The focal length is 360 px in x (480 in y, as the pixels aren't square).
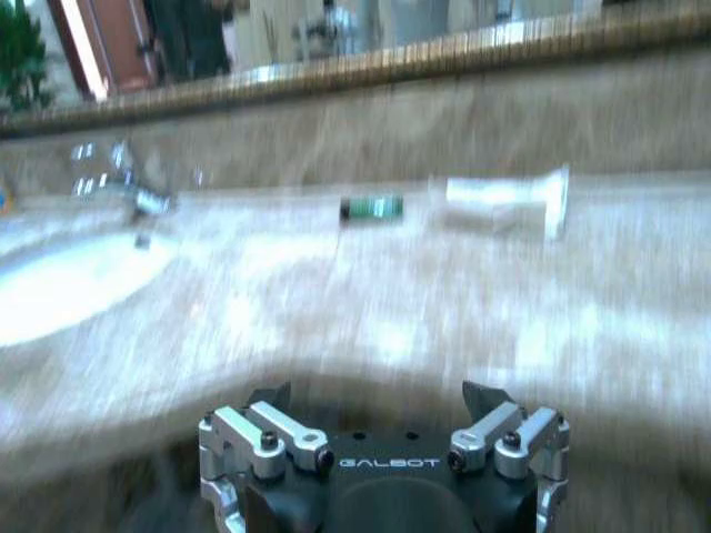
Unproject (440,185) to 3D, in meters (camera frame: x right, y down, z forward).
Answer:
(0.141, -0.116, 0.622)

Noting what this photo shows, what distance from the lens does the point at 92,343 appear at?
420 millimetres

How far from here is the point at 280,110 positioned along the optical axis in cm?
69.8

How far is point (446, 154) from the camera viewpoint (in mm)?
625

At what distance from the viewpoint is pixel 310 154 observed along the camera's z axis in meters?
0.71

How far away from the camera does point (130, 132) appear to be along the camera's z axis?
0.84 meters

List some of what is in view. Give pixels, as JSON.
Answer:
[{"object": "white tube", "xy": [506, 195]}]

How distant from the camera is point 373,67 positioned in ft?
1.99

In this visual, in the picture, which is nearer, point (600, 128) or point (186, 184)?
point (600, 128)

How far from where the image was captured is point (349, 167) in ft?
2.27

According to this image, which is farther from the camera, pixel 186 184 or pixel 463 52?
pixel 186 184

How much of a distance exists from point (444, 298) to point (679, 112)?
424mm

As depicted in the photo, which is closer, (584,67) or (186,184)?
(584,67)

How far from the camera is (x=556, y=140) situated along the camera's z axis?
1.847 feet

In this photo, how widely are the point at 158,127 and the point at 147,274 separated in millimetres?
391

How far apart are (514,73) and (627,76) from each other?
0.488ft

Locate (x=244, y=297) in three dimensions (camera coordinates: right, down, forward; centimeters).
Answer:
(-14.0, 1.9, 44.4)

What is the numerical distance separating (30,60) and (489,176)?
145.0cm
